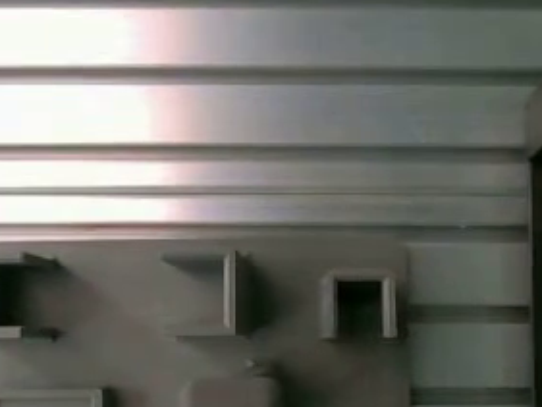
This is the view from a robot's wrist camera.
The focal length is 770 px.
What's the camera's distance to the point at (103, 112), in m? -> Looks like 0.397 m.
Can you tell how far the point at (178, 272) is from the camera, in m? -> Maybe 0.374 m.
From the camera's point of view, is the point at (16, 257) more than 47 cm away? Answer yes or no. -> no
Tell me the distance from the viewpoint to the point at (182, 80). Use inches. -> 15.6 in or so.
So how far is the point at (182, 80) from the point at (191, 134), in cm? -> Around 2.8 cm, point to point.
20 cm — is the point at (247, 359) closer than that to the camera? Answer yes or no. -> no
